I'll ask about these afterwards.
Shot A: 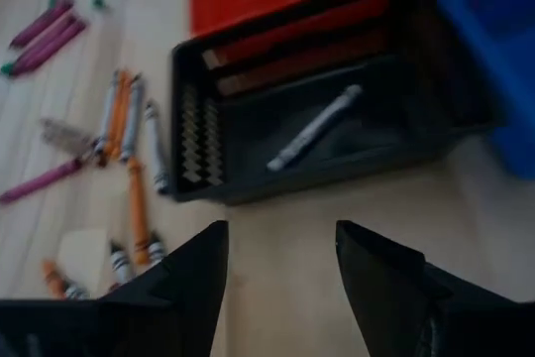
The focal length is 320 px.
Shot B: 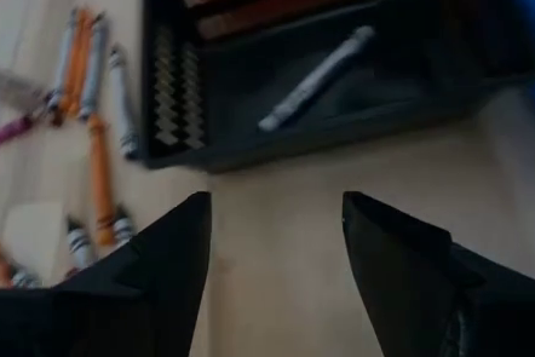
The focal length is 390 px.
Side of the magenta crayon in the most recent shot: left.
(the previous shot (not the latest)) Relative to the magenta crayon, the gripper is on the right.
